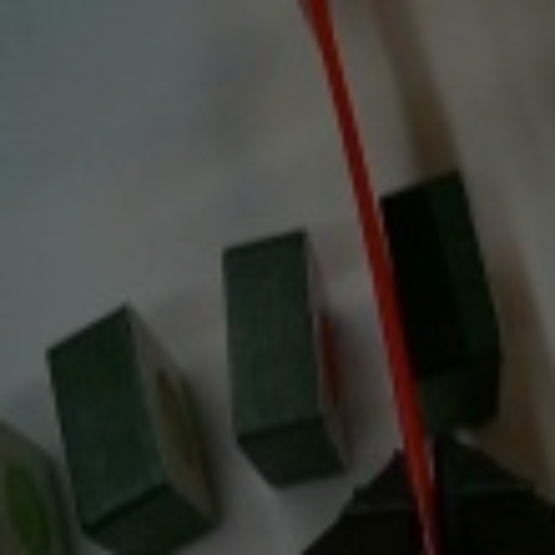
[request] How much farther off is the surface at 496,12 than the surface at 406,244 in centimetres? No need to be exact. Return JSON.
[reply] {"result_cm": 4}
[request] Estimate depth: the surface at 446,103. Report lengths in centimetres. No need to be exact. Return JSON.
[reply] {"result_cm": 19}
[request] Report the depth value at the surface at 52,103. Report lengths in centimetres. No need to be exact. Return JSON.
[reply] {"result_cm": 22}
[request] Which is the far one, the surface at 128,537 or the surface at 27,98? Return JSON.
[reply] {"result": "surface at 27,98"}
[request] Estimate the distance that separates the surface at 27,98 and the surface at 406,244. Report lengths in centimetres. No need to be exact. Return JSON.
[reply] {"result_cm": 12}
[request] how far is the surface at 52,103 from the surface at 446,471 in real life
Report lengths in centimetres. No need to be exact. Return JSON.
[reply] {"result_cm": 15}
[request] Give me the depth of the surface at 446,471. Report lengths in centimetres. No need to be exact. Return JSON.
[reply] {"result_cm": 11}
